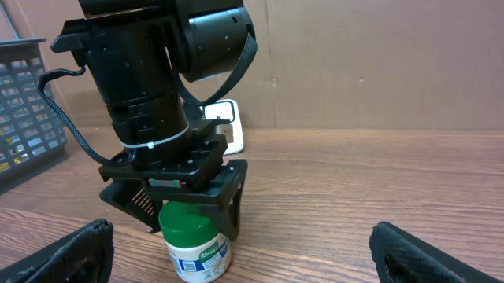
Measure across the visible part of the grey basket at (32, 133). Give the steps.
Actual size ≈ 27.9 cm
Edges: (33, 38), (33, 168)
Apparent size = 168 - 38 = 130 px
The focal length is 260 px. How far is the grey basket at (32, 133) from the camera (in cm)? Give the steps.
Distance from the camera = focal length · actual size / apparent size = 260 · 27.9 / 130 = 55.8 cm
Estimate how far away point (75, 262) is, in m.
0.075
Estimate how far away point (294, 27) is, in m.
0.542
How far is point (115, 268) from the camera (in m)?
0.317
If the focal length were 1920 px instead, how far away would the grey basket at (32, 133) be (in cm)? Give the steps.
Distance from the camera = focal length · actual size / apparent size = 1920 · 27.9 / 130 = 412.1 cm
